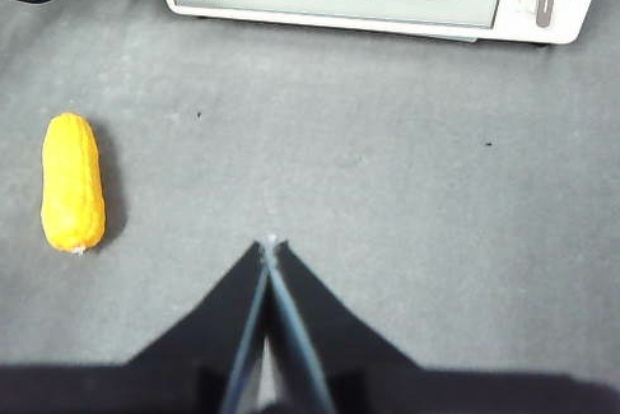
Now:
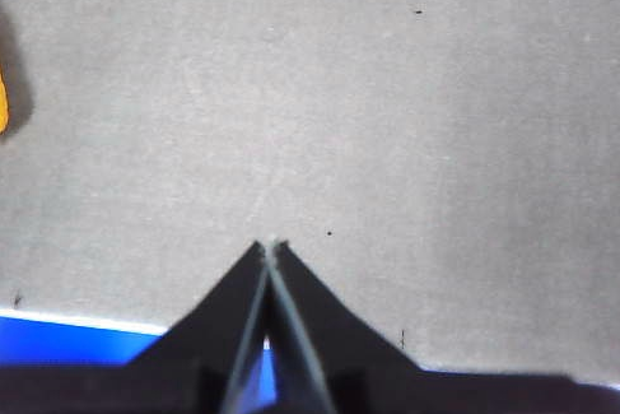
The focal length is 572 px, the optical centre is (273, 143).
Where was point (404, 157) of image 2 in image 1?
[477, 287]
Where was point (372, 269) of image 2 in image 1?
hidden
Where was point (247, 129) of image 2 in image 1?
[321, 250]
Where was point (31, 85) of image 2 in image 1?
[126, 201]
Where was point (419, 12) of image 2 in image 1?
[489, 144]
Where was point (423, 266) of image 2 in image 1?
hidden
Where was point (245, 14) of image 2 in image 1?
[321, 142]
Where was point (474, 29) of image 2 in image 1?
[545, 163]
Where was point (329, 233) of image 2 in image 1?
hidden
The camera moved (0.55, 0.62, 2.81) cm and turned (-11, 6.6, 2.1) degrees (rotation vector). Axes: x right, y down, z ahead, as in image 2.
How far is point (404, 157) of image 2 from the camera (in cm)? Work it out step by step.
Match in image 1: (477, 287)
Lens distortion: small
Corrected for the turn = (477, 287) rotated by (11, -6.6, -2.1) degrees = (404, 166)
Shift in y = 166 - 157 = 9 px, too small to triangulate
Depth by eye ~ 39.5 cm
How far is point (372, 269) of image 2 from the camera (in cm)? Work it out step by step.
Match in image 1: hidden, so can't triangulate
Depth by eye ~ 36.8 cm
